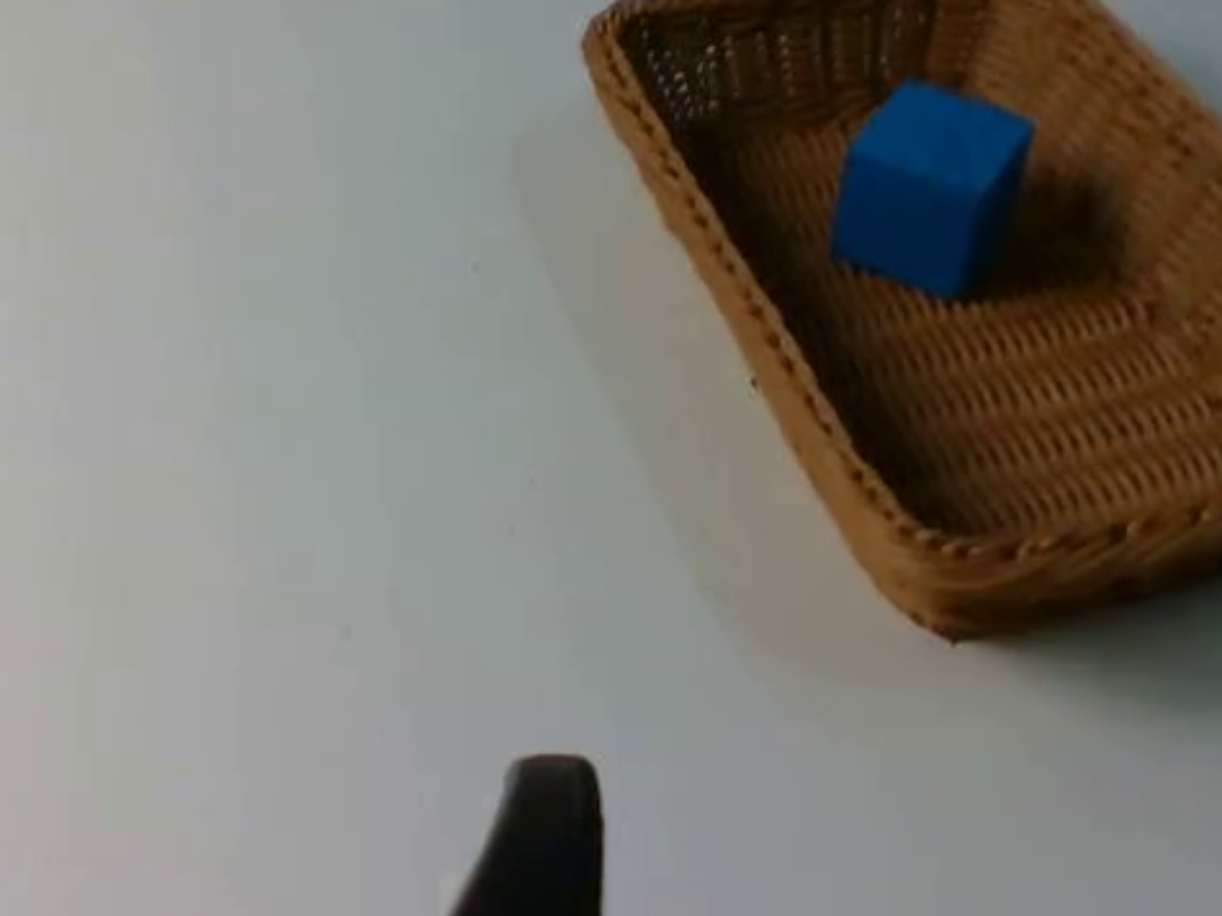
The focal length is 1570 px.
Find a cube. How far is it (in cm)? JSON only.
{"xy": [932, 189], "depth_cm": 54.8}
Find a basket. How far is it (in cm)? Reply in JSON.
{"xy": [708, 256], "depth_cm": 51.8}
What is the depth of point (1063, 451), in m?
0.53
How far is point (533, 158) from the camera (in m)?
0.65
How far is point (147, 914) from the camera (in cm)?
42.5
